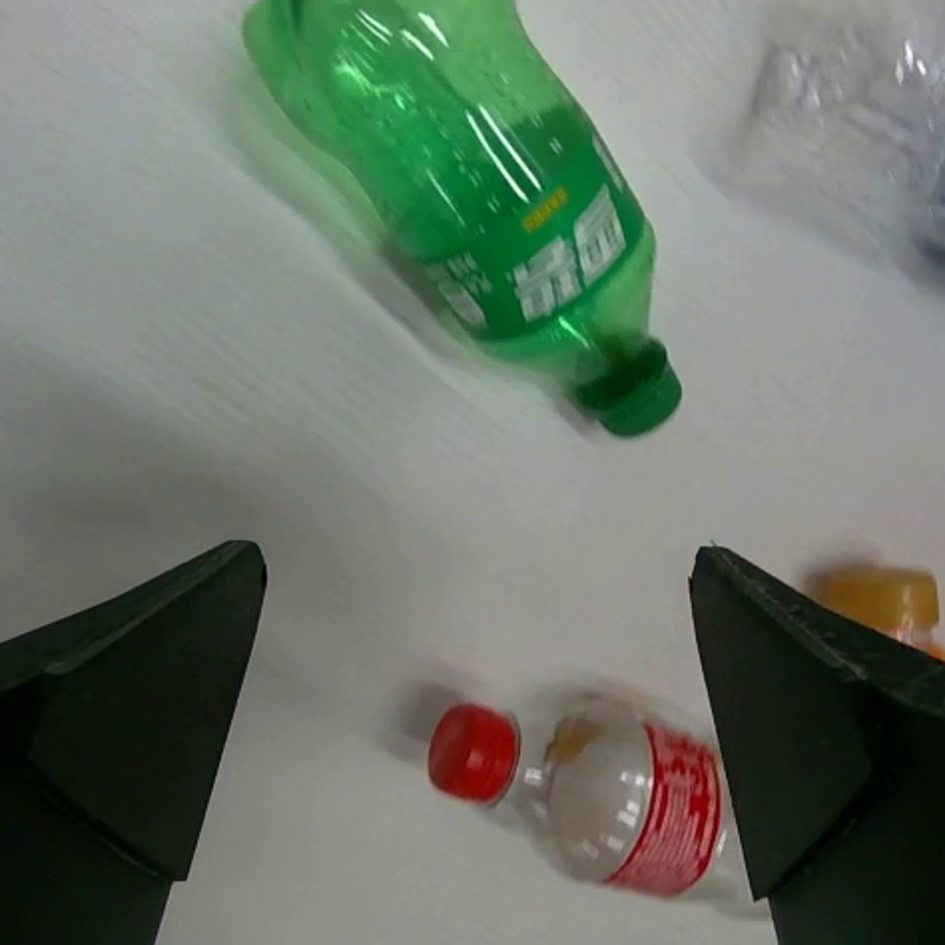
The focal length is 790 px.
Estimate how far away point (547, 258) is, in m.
0.195
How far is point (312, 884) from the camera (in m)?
0.284
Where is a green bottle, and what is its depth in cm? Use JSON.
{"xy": [425, 88], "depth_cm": 17.6}
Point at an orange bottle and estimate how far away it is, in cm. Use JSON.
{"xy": [890, 601], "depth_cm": 29.8}
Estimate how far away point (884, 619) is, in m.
0.298
